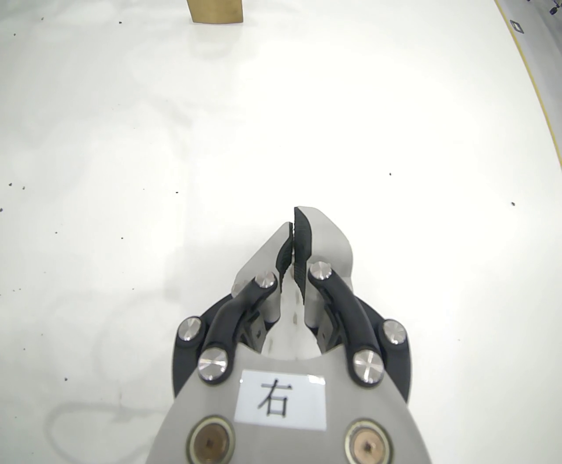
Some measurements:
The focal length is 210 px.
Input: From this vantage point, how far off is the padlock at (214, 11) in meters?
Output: 0.164
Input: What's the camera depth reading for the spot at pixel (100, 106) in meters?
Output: 0.159
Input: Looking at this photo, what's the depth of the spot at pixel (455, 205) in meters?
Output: 0.151
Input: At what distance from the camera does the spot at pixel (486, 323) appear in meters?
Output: 0.138
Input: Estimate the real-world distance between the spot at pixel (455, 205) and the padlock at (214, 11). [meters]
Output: 0.243
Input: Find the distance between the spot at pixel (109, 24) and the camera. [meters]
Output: 0.173
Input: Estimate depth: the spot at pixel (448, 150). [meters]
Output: 0.158
